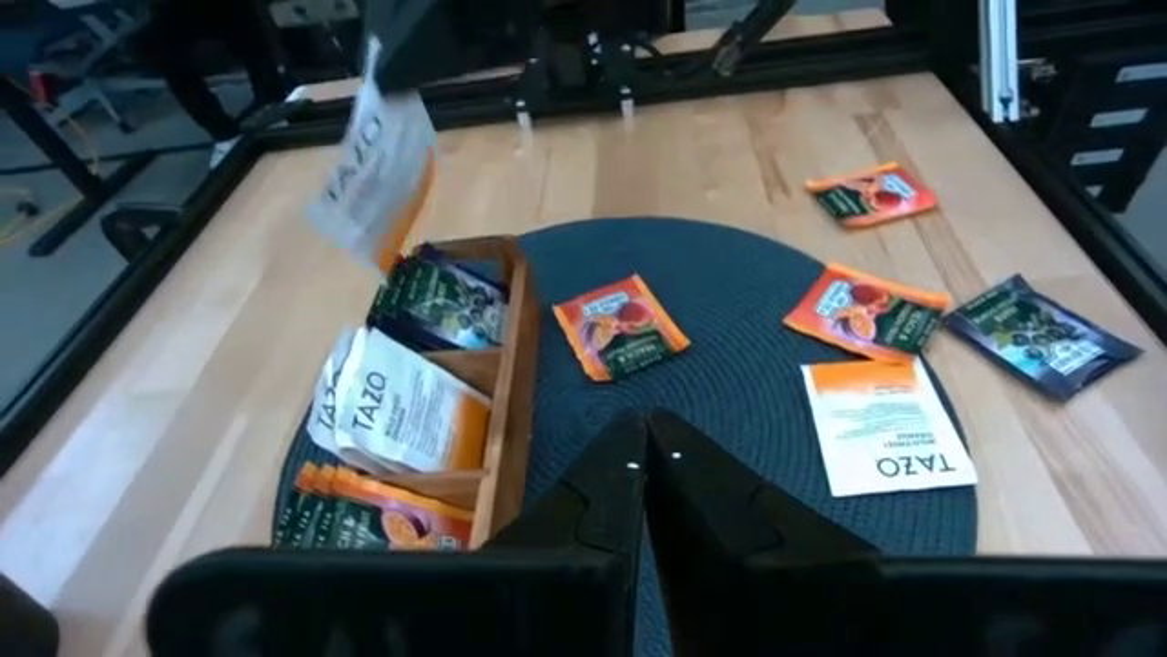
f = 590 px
(1) After a left-right flip of the picture, where would the white sachet @ (394, 411) sit relative to the white-and-orange sachet @ (881, 424): left or right?
Options: left | right
Solution: right
(2) If this shot were printed on clear film and looked at from the front, would the white-and-orange sachet @ (881, 424) appear on the right or left of the white sachet @ (394, 411)?
Options: left | right
Solution: right
